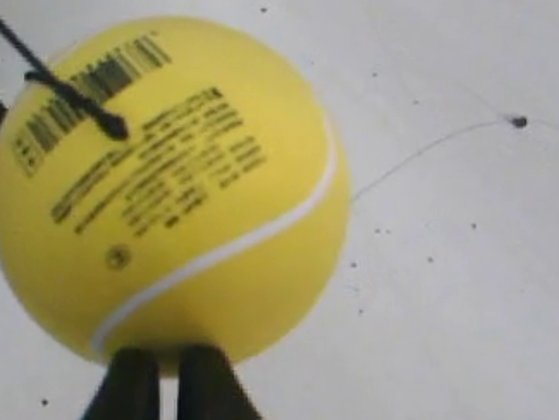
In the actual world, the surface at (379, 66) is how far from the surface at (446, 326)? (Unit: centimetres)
It comes to 7.4 cm.
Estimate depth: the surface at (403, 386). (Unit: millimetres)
Looks like 188 mm.
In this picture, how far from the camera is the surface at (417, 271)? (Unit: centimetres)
Looks like 19.9 cm.
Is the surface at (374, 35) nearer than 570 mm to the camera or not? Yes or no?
Yes
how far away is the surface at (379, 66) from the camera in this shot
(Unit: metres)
Roughly 0.228 m from the viewpoint.
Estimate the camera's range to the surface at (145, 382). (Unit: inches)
Depth: 4.0 in.
